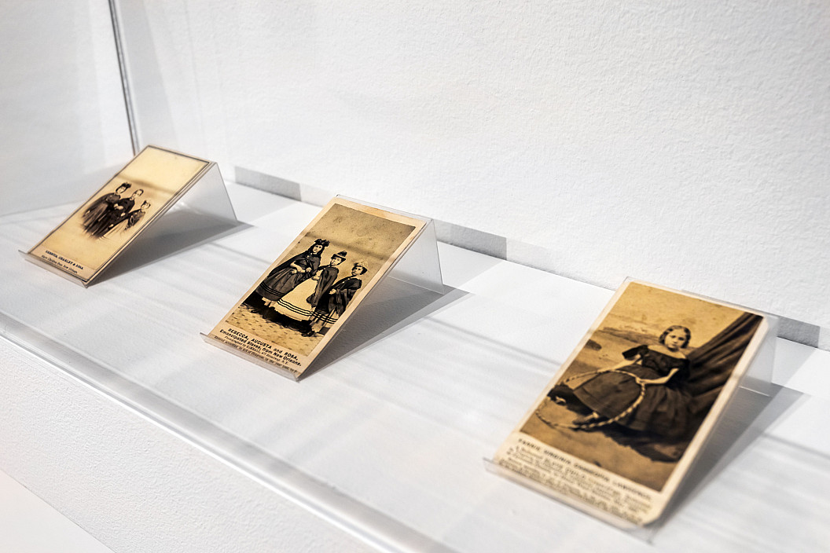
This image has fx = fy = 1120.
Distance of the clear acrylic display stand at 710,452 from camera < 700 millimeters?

yes

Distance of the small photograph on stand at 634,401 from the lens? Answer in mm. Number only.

394

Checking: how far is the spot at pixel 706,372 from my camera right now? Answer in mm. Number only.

397

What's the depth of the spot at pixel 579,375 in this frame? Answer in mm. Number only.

409

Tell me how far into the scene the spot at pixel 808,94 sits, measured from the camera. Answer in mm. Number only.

428

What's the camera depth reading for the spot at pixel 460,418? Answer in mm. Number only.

418

